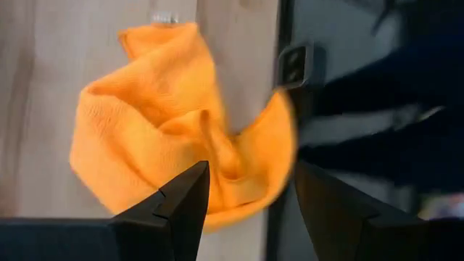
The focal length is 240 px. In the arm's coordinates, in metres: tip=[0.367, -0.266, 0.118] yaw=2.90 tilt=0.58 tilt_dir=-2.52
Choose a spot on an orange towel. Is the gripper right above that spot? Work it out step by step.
Orange towel: at (150, 130)
Spot straight below the gripper: (193, 162)
Offset right in the picture ≈ -0.042 m
Offset up in the picture ≈ 0.026 m
Picture right, in the arm's axes = (cos(yaw), sin(yaw)) = (cos(2.90), sin(2.90)) = (-0.971, 0.239)
Picture up, in the arm's axes = (-sin(yaw), cos(yaw)) = (-0.239, -0.971)
Move = offset right × picture right + offset up × picture up = -0.042 × (-0.971, 0.239) + 0.026 × (-0.239, -0.971) = (0.035, -0.035) m
Goal = tip + move = (0.367, -0.266) + (0.035, -0.035) = (0.402, -0.301) m
Distance to move = √(0.035² + (-0.035)²) = 0.049 m
Lined up (within 0.02 m)? 0.049 ≥ 0.02, so no
